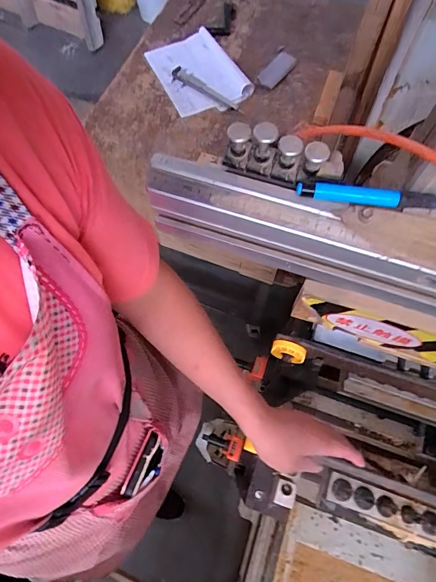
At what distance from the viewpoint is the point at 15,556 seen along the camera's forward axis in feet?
1.394

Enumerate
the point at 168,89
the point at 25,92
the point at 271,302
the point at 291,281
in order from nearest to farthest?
the point at 25,92 < the point at 291,281 < the point at 168,89 < the point at 271,302

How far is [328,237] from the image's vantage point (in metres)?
0.293

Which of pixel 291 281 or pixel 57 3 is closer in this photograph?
pixel 291 281

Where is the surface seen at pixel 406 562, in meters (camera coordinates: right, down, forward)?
(0.566, 0.817, 1.090)

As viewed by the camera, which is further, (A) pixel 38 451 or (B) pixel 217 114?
(B) pixel 217 114

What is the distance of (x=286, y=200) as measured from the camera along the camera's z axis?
11.49 inches

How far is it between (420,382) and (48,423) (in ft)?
1.518

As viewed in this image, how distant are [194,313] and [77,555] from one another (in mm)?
396

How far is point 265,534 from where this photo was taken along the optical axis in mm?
975

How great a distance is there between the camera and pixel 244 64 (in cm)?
101.1

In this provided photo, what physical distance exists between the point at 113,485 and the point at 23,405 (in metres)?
0.286

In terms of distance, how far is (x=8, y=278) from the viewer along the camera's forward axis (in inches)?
8.66

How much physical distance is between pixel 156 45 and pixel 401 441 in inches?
46.84

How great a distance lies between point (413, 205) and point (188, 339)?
266 mm

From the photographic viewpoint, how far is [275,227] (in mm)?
298

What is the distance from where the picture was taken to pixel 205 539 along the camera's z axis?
118.7 centimetres

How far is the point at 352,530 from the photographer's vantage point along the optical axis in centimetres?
114.8

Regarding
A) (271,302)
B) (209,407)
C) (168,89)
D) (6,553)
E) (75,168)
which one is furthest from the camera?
(271,302)

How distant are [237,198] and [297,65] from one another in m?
1.064

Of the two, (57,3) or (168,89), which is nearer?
(168,89)

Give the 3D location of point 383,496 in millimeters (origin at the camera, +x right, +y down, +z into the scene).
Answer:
(249, 308, 544)

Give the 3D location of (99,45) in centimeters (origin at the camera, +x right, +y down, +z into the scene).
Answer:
(-52.0, -107.5, 158.6)
